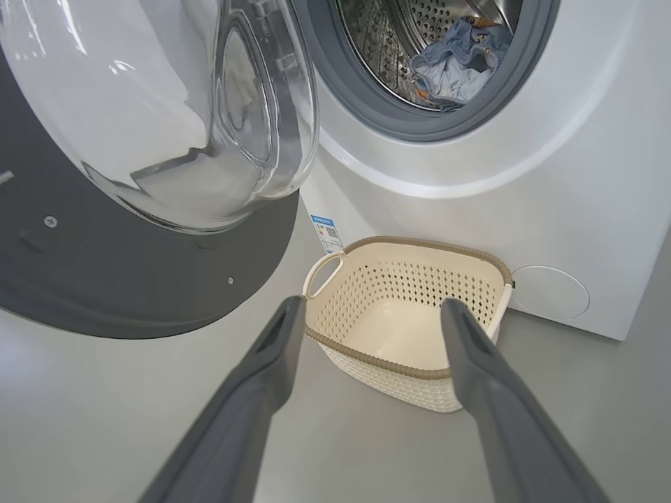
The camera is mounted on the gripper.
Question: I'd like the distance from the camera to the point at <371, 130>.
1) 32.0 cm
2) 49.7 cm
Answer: 2

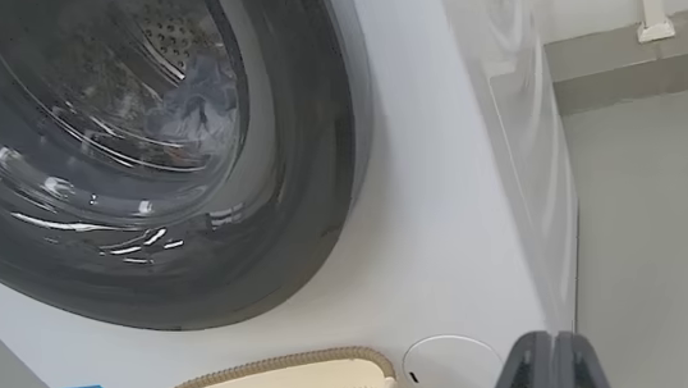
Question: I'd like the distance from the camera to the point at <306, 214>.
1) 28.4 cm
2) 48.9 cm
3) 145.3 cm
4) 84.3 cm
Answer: 2

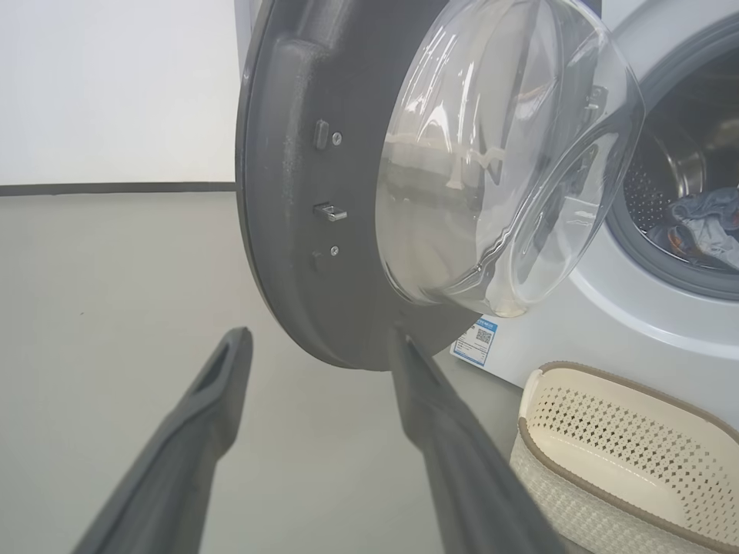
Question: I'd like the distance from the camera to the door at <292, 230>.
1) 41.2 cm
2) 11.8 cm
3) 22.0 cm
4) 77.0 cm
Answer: 3

